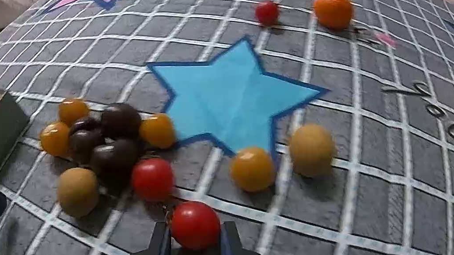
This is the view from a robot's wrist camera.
Taking error as where the robot ended minus where it should be, in image x increasing rightward: if it should be at the red cherry tomato at (194, 221) but ended at the orange fruit at (333, 8), is the error negative or positive?
=> positive
To push the orange fruit at (333, 8) closer to the red cherry tomato at (194, 221), which way in the camera image should the gripper shove it, left or right?
=> left
Does the red cherry tomato at (194, 221) fail to be nearer the camera than the orange fruit at (333, 8)?
=> no
